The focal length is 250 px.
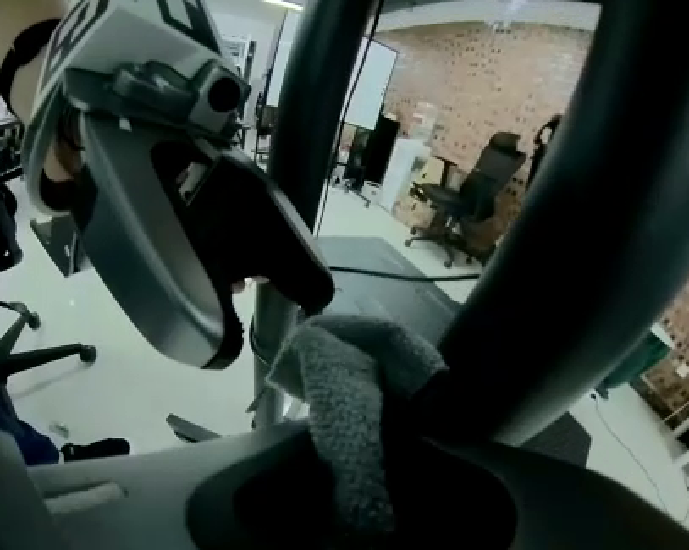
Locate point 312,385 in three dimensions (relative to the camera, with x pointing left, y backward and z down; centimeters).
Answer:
(1.2, -9.0, 4.1)

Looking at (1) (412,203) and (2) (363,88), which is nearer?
(2) (363,88)

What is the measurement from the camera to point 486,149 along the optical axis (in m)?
2.184

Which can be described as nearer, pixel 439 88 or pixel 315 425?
pixel 315 425

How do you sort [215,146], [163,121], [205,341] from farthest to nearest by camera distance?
[215,146]
[163,121]
[205,341]

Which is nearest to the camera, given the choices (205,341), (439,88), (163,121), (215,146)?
(205,341)

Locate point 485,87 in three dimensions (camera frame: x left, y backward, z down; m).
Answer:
(-1.515, -2.233, -2.109)

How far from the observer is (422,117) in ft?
9.520

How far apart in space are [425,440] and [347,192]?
352.3cm

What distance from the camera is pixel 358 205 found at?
302.2 centimetres

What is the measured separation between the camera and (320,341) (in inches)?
3.95

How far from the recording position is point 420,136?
2.960 m

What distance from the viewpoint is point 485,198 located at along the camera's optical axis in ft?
6.616

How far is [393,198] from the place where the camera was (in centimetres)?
305.6

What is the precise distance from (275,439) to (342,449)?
23 mm

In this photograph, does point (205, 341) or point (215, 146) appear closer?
point (205, 341)

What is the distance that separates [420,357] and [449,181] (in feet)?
9.351

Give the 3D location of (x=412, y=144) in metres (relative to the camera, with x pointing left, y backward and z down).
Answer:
(-0.780, -2.772, -1.548)

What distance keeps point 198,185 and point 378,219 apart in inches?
110.02

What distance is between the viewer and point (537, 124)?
1840 mm

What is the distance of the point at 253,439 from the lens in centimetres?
7.5

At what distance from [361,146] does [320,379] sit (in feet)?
12.043

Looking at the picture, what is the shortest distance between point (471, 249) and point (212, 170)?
2684 millimetres
